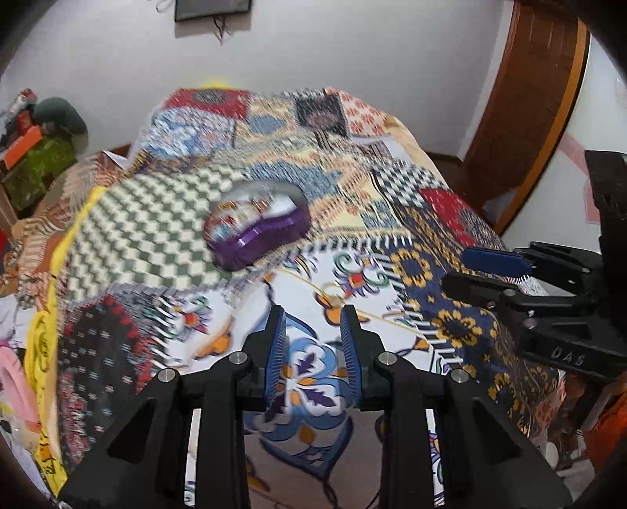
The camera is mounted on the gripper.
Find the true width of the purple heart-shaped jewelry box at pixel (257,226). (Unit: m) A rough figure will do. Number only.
0.10
